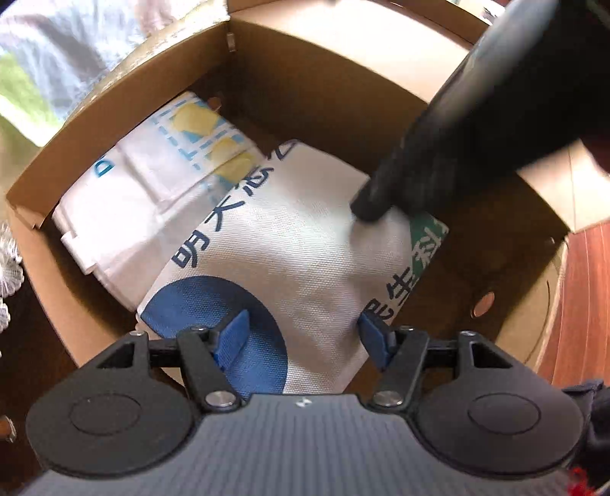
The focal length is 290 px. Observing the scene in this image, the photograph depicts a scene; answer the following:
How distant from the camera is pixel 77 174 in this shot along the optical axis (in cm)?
16.2

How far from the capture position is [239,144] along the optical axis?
187 millimetres

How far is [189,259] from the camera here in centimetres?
14.1

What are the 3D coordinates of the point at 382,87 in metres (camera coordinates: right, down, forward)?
(0.042, -0.092, 0.135)

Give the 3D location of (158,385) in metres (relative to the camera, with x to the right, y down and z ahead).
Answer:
(-0.039, 0.034, 0.062)

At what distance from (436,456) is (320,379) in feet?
0.317

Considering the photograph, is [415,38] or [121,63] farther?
[121,63]

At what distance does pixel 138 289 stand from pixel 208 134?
0.383ft

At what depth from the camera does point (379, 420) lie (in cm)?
5.5

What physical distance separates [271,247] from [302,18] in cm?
15.8

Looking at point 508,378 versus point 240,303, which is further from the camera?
point 240,303

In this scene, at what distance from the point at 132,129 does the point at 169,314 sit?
0.153 m

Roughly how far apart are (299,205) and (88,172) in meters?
0.167

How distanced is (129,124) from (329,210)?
6.75 inches

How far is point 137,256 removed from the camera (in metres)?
0.159

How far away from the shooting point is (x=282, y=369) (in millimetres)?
133

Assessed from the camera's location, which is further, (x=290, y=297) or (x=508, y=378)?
(x=290, y=297)

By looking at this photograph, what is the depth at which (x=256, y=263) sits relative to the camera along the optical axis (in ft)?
0.459

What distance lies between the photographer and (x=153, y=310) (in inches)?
5.30

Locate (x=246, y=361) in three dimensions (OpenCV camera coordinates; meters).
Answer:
(-0.029, 0.053, 0.131)

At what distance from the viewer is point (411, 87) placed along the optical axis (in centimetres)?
12.8

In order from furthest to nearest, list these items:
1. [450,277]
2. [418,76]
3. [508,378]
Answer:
1. [450,277]
2. [418,76]
3. [508,378]

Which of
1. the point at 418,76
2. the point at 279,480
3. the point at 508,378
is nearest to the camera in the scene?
the point at 279,480
